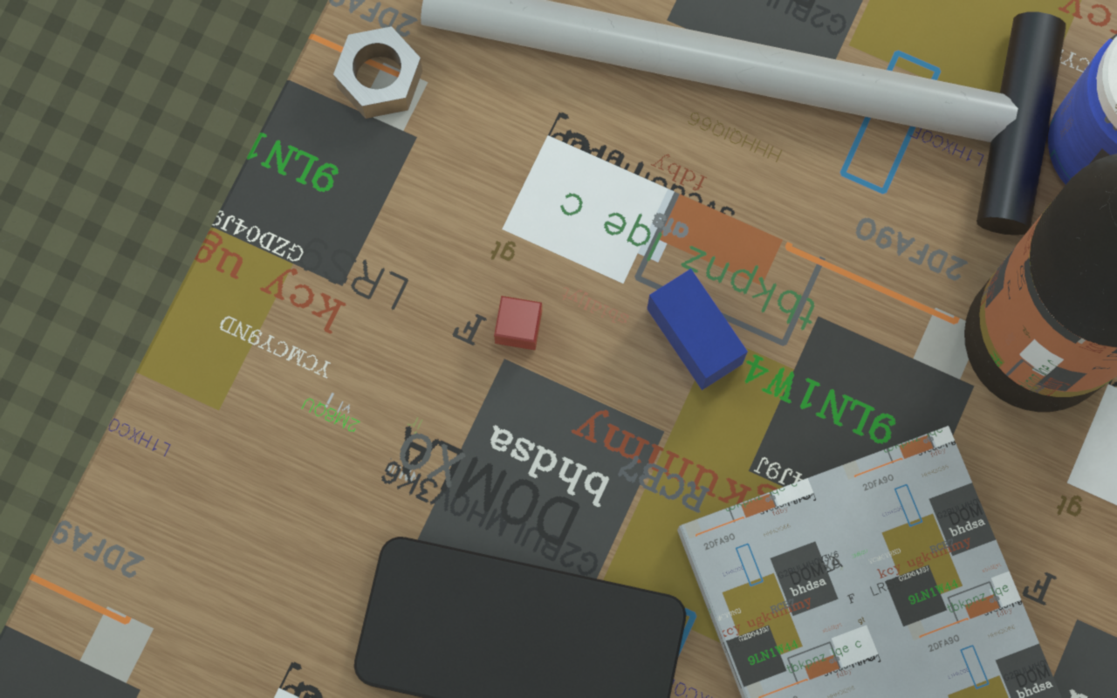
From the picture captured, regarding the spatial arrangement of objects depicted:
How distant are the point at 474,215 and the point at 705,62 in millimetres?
140

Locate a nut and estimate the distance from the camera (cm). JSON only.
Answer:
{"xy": [369, 50], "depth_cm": 108.0}

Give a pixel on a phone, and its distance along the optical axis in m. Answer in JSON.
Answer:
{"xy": [511, 629], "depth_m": 1.022}

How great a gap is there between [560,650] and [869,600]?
15.0cm

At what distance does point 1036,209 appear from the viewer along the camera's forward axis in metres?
1.075

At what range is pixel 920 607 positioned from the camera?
1016 millimetres

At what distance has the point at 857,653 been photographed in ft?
3.317

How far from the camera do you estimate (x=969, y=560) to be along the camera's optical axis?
3.349 ft

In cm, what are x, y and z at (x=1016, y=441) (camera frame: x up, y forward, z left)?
(-4.6, 105.0, -22.6)

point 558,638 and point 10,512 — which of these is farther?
point 10,512

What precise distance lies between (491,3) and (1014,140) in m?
0.270

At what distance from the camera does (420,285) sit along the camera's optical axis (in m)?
1.067

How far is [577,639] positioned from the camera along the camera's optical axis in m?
1.021

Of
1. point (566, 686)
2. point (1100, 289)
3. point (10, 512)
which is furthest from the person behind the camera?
point (10, 512)

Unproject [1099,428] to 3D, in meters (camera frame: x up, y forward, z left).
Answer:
(-0.040, 1.051, -0.268)

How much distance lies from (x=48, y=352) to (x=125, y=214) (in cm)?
14.7

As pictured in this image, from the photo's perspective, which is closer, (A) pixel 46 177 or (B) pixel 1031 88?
(B) pixel 1031 88

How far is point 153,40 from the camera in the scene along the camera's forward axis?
2009 mm

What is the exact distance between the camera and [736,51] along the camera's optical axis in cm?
106.6
